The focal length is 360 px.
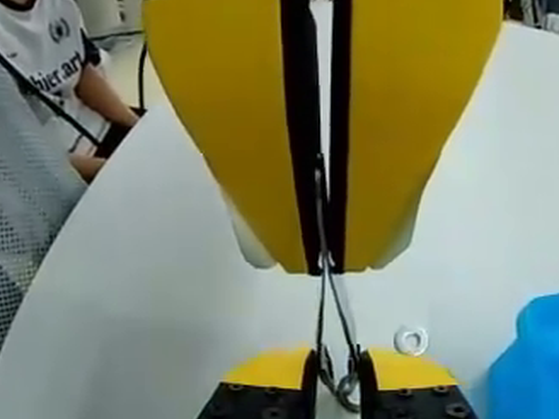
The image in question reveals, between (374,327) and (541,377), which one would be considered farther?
(374,327)

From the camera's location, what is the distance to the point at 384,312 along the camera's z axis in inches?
6.37

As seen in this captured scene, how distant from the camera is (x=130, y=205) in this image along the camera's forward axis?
231 millimetres

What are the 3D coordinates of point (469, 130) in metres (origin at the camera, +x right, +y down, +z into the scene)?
(0.151, -0.063, 0.256)

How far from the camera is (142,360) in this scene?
6.13 inches

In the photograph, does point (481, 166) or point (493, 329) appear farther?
point (481, 166)

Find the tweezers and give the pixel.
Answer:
(326, 268)

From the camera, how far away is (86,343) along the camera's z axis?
16.2 centimetres

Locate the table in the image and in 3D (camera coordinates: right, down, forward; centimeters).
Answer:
(133, 334), at (-7.6, 6.3, 16.6)

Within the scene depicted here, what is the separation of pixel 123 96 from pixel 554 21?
8.564 ft

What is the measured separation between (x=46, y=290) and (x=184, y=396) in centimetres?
11.4

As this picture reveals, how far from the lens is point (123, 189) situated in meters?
0.242

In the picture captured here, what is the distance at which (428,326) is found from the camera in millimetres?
153

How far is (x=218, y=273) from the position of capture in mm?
188

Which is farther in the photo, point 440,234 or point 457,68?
point 440,234

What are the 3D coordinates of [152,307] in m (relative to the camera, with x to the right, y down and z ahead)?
(-0.067, 0.051, 0.176)

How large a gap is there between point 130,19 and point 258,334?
3.642 meters

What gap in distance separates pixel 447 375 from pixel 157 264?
160 mm

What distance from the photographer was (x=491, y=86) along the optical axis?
0.307 meters
